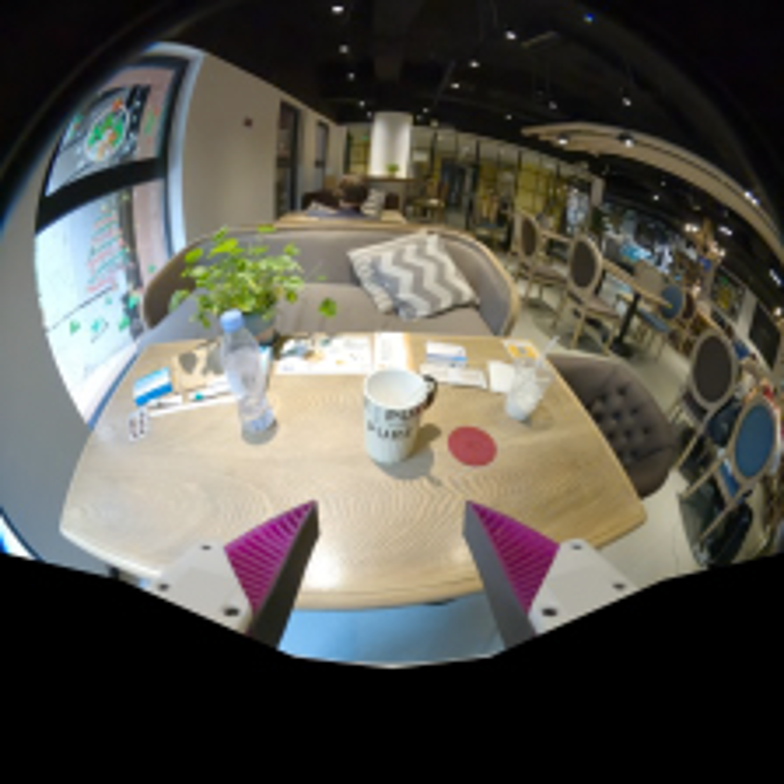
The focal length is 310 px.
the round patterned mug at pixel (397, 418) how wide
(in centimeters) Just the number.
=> 7.7
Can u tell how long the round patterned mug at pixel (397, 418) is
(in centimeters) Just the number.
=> 13.4
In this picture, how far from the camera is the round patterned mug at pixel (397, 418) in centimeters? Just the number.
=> 40.5
